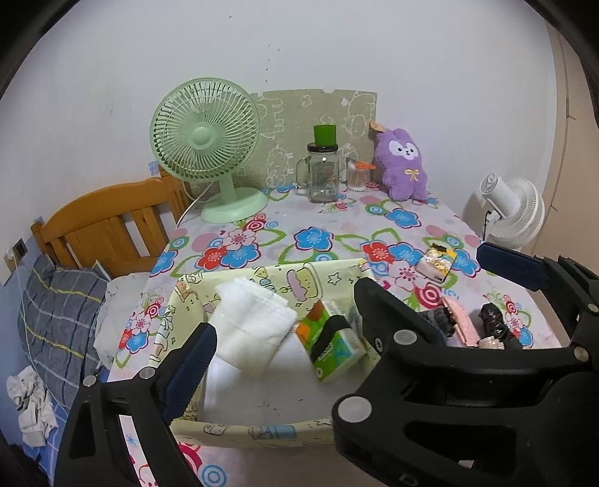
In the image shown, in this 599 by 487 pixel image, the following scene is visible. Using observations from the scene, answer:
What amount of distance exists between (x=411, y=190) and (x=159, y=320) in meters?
0.622

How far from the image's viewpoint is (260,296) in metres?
0.208

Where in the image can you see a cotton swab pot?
[358,176]

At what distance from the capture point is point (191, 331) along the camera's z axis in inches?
8.29

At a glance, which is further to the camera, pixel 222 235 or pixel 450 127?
pixel 450 127

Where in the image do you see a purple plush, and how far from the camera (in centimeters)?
[402,162], 52.0 centimeters

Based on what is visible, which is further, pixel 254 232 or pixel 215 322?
pixel 254 232

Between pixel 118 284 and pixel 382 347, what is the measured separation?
0.701 meters

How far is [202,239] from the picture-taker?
1.498 ft

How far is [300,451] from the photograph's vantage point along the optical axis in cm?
16.4

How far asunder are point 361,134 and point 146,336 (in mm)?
694

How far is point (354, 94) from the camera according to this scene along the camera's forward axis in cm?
50.0

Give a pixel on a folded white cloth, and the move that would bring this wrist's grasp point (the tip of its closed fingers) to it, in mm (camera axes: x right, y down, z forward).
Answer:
[255,329], offset (-42, 27, 72)

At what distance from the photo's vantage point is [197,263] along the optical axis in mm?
393

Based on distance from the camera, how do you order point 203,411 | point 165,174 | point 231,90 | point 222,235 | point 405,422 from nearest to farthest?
point 405,422
point 203,411
point 231,90
point 222,235
point 165,174

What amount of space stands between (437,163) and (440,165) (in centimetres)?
1.7

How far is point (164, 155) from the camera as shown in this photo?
1.174 feet

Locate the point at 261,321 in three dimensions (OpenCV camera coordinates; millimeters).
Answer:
(-37, 54, 204)

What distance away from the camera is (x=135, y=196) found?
0.564 m

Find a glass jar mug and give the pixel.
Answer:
[324,176]

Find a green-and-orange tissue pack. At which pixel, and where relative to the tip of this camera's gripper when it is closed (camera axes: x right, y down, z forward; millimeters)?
(333, 349), offset (30, 47, 73)

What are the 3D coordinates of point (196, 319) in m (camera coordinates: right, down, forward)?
(-0.114, 0.062, 0.226)

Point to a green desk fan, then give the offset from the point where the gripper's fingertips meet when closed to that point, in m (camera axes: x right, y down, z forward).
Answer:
[206,142], offset (-0.170, -0.248, 0.218)
